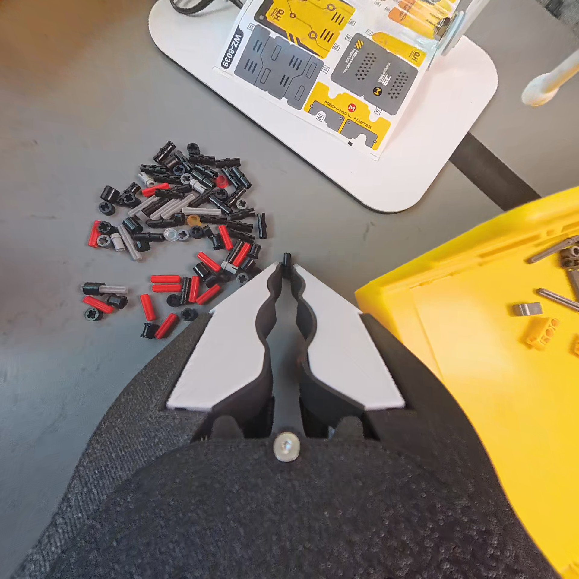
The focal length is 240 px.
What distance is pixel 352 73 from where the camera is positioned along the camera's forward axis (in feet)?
0.545

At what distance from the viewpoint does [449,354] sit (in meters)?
0.153

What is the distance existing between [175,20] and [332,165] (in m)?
0.148

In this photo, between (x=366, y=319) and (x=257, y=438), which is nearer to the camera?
(x=366, y=319)

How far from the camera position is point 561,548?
142mm

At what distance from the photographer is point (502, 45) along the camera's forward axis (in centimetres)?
20.0

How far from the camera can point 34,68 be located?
15.7 cm

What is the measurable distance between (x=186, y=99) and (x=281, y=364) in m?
0.187

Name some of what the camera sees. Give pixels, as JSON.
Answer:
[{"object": "small black pin", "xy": [286, 260]}]

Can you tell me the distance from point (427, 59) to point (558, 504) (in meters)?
0.302

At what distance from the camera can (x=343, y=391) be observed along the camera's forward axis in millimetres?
67

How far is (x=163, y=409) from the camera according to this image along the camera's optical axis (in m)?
0.062

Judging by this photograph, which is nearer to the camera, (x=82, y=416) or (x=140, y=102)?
(x=82, y=416)

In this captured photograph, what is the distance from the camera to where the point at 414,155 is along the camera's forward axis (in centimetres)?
17.1

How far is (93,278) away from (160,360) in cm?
10.5

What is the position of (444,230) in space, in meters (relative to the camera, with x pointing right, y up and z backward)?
(0.108, 0.042, -0.170)

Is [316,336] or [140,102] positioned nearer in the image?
[316,336]

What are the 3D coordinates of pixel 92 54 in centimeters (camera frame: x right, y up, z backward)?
(-13.2, 15.8, -16.3)
